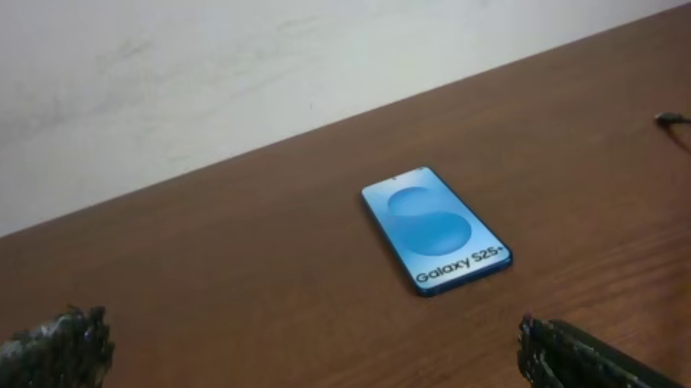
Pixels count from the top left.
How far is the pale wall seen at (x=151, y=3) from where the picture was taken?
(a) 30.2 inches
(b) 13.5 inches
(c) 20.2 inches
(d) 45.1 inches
(c)
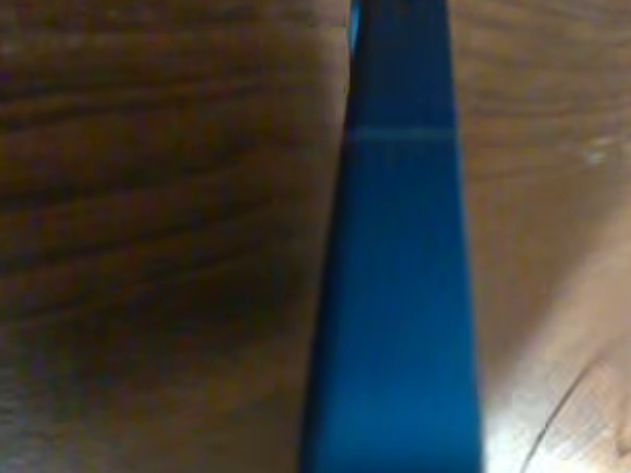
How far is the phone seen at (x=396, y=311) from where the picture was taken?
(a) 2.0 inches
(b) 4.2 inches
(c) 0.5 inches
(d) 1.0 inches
(a)
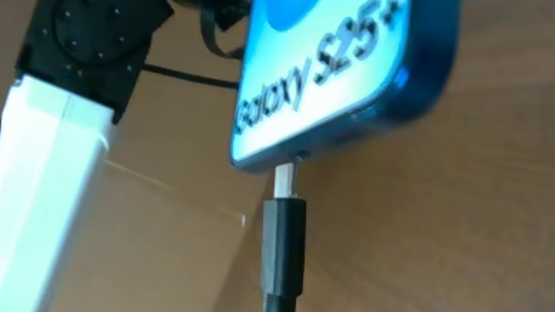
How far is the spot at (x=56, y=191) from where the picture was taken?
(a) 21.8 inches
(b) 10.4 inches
(b)
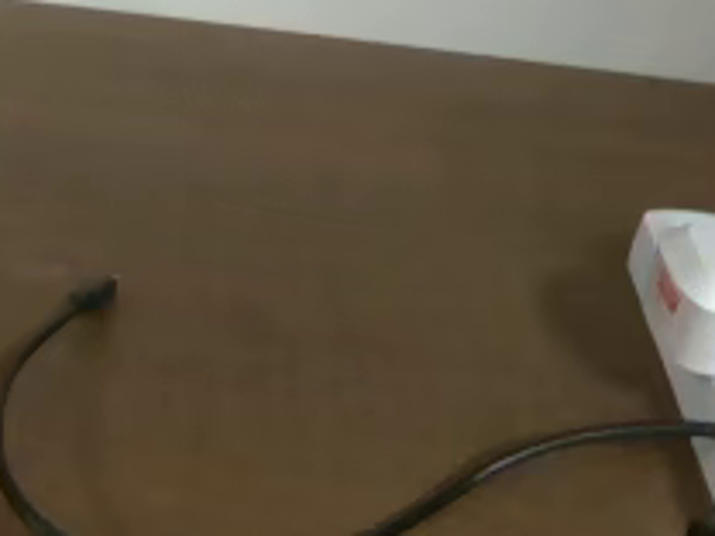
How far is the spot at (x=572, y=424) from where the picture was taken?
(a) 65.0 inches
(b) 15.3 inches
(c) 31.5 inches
(b)
